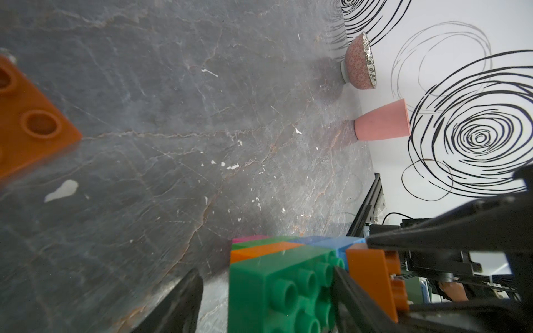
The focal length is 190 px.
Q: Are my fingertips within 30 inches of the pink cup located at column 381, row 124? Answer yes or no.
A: yes
